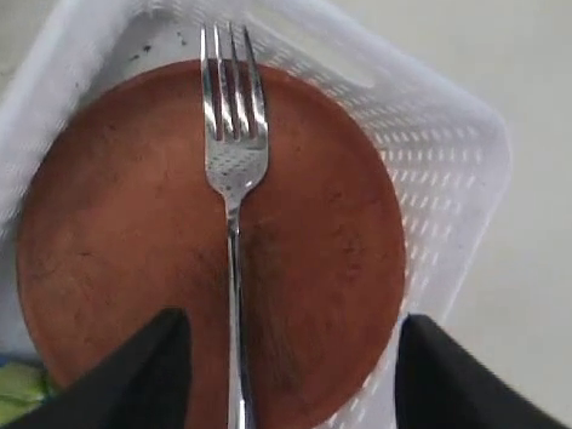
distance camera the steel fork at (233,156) Approximately 23.5 centimetres.
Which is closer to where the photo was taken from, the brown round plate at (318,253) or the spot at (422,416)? Going with the spot at (422,416).
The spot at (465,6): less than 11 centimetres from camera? No
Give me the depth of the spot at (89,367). 22.6 centimetres or so.
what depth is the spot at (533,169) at Estimated at 29.9 centimetres.
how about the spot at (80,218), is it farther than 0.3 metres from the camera No
